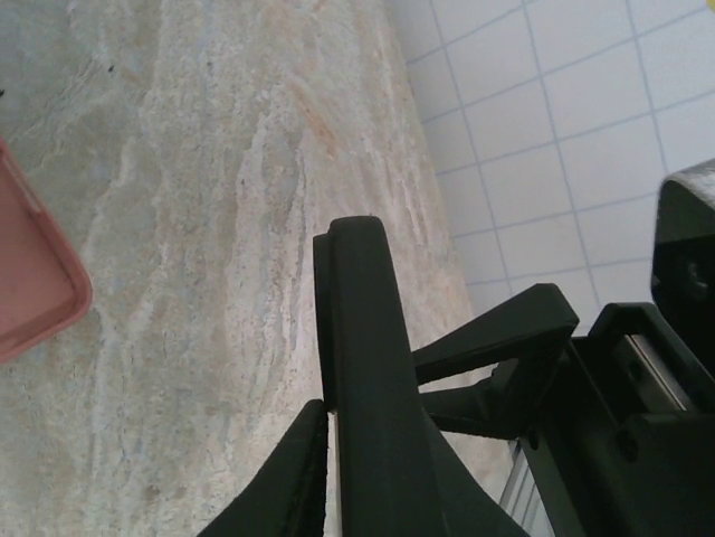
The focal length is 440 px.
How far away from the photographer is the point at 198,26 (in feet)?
0.80

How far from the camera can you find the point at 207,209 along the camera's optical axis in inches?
8.97

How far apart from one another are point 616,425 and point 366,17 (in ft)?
1.32

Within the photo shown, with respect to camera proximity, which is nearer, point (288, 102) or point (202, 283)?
point (202, 283)

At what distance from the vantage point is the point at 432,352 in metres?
0.13

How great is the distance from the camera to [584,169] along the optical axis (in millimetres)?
456

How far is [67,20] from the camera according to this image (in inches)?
7.33

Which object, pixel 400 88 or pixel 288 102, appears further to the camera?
pixel 400 88

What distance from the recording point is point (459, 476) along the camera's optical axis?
6.2 cm

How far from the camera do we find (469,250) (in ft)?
1.79

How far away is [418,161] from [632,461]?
0.36 metres

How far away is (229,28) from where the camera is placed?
10.30 inches

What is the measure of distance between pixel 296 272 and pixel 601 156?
355 mm

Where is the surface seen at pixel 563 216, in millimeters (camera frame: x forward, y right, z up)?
(480, 229, 60)

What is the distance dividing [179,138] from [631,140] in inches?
16.59

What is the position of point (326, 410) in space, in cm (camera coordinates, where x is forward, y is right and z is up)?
(8.8, -0.6, -2.8)

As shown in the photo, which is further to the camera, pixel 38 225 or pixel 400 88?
pixel 400 88

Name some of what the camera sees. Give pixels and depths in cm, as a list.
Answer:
- table (202,168): 23.0 cm
- pink case (29,269): 15.9 cm
